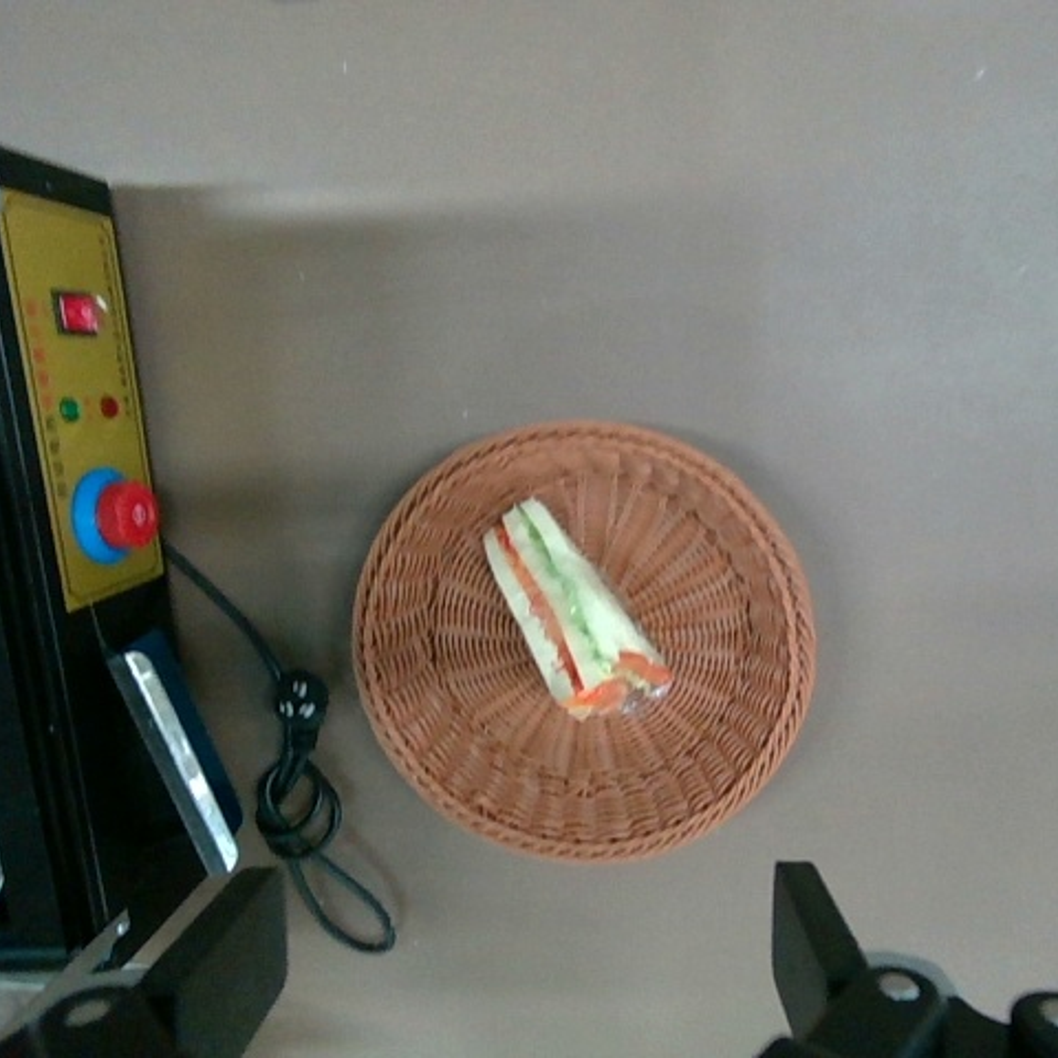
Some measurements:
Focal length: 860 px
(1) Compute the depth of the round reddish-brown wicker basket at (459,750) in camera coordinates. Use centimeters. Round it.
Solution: 59 cm
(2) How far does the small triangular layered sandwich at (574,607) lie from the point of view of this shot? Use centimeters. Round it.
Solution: 49 cm
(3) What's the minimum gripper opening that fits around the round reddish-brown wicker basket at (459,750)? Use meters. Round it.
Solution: 0.29 m
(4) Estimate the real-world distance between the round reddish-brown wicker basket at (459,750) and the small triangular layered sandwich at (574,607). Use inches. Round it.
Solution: 7 in
